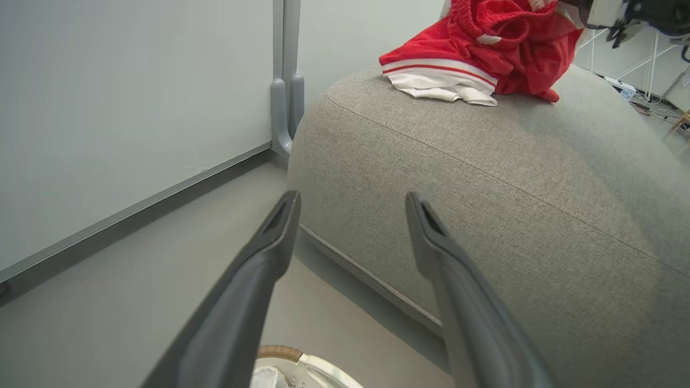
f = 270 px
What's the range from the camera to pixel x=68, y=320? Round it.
14in
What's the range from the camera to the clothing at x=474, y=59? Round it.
12in
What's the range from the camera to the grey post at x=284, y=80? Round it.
25in
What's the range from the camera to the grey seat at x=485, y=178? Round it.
11in
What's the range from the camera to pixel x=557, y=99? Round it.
15in
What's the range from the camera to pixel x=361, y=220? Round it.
14in
